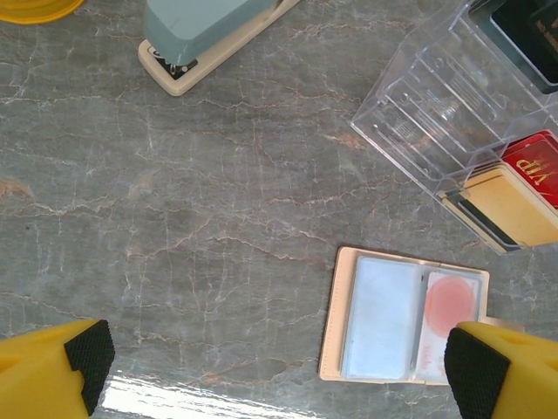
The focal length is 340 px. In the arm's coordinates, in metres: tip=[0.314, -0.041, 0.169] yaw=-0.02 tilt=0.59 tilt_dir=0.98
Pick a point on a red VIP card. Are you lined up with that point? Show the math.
Red VIP card: at (536, 161)
Spot straight below the gripper: (206, 266)
Gap right in the image ≈ 0.241 m
Gap up in the image ≈ 0.074 m
Image right, in the arm's axes = (cos(yaw), sin(yaw)) = (cos(-0.02), sin(-0.02)) = (1.000, -0.020)
Image up, in the arm's axes = (-sin(yaw), cos(yaw)) = (0.020, 1.000)
Move = gap right · image right + gap up · image up = 0.241 · (1.000, -0.020) + 0.074 · (0.020, 1.000) = (0.242, 0.069) m
Goal = tip + move = (0.314, -0.041) + (0.242, 0.069) = (0.556, 0.028) m
Length of the move = √(0.242² + 0.069²) = 0.252 m
Lined up (within 0.02 m)? 0.252 ≥ 0.02, so no
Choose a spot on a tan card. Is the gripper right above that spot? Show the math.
Tan card: at (514, 205)
Spot straight below the gripper: (206, 266)
Gap right in the image ≈ 0.239 m
Gap up in the image ≈ 0.041 m
Image right, in the arm's axes = (cos(yaw), sin(yaw)) = (cos(-0.02), sin(-0.02)) = (1.000, -0.020)
Image up, in the arm's axes = (-sin(yaw), cos(yaw)) = (0.020, 1.000)
Move = gap right · image right + gap up · image up = 0.239 · (1.000, -0.020) + 0.041 · (0.020, 1.000) = (0.240, 0.036) m
Goal = tip + move = (0.314, -0.041) + (0.240, 0.036) = (0.554, -0.005) m
Length of the move = √(0.240² + 0.036²) = 0.243 m
Lined up (within 0.02 m)? 0.243 ≥ 0.02, so no
